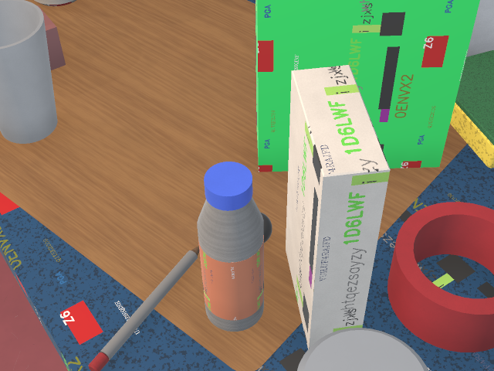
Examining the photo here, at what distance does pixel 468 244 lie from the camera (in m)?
0.57

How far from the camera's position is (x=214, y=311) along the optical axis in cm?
52.7

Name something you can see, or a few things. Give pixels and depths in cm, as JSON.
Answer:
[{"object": "cup", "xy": [25, 74], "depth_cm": 62.2}, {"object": "pen", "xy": [143, 311], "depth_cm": 54.2}]

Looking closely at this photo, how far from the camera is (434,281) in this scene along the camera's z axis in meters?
0.57

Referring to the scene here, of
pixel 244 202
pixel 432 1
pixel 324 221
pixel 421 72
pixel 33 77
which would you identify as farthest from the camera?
pixel 33 77

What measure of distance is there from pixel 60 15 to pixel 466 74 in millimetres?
446

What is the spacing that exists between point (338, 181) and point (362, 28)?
0.19 meters

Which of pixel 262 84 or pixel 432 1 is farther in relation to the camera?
pixel 262 84

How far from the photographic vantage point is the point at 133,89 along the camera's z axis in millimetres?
734

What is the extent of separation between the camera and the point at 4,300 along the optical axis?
1.58 metres

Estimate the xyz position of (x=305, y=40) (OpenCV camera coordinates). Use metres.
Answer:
(0.044, -0.108, 0.550)

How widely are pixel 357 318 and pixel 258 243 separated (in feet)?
0.29

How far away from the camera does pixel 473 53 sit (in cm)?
73.0

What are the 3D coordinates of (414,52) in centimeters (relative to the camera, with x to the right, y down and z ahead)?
(12.7, -10.1, 56.0)

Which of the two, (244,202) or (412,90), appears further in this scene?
(412,90)

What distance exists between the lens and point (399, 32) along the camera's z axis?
1.792 ft

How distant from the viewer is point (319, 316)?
495 mm

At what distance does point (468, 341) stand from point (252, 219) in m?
0.18
